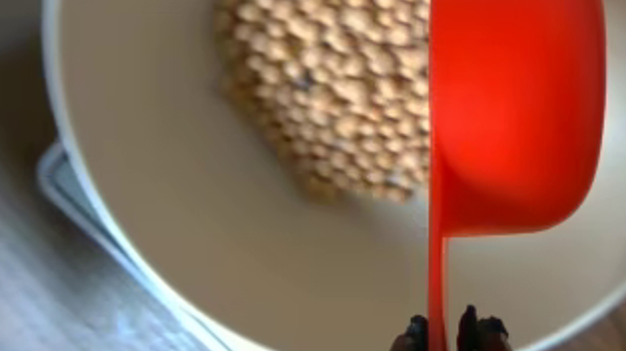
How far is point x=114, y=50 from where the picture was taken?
~18.4 cm

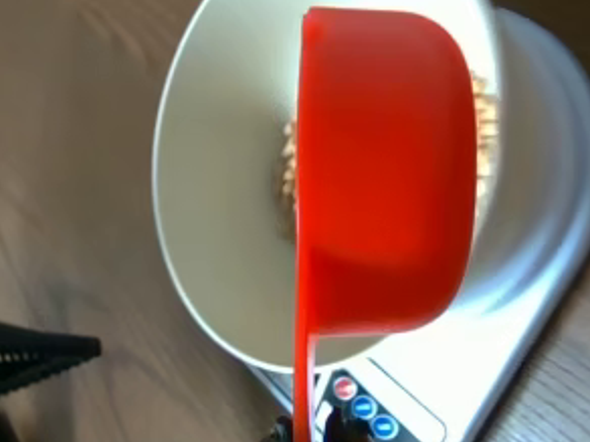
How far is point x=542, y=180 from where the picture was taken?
~23.4 cm

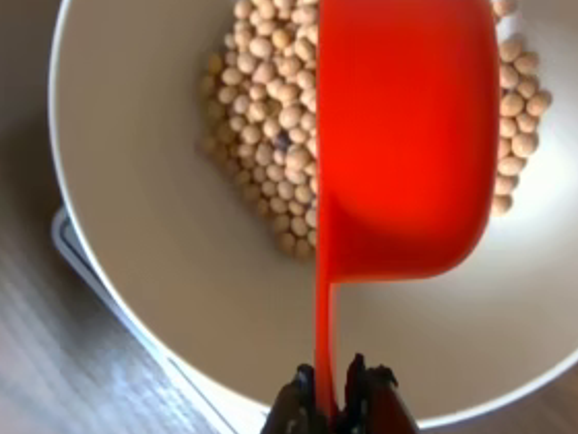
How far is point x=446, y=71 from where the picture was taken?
~9.2 cm

